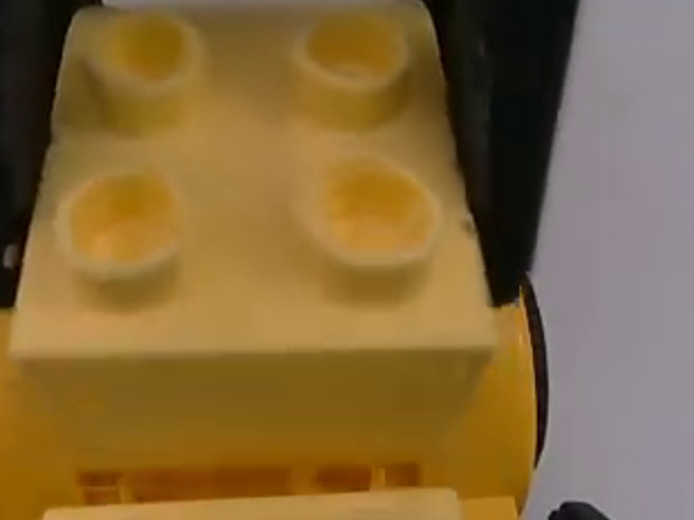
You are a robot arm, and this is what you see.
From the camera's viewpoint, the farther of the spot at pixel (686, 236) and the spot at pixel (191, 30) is the spot at pixel (686, 236).
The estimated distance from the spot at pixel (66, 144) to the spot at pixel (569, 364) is 7.8 centimeters.
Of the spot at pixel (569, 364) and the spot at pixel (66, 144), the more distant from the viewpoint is the spot at pixel (569, 364).
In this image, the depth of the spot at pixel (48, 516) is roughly 6.4 centimeters.
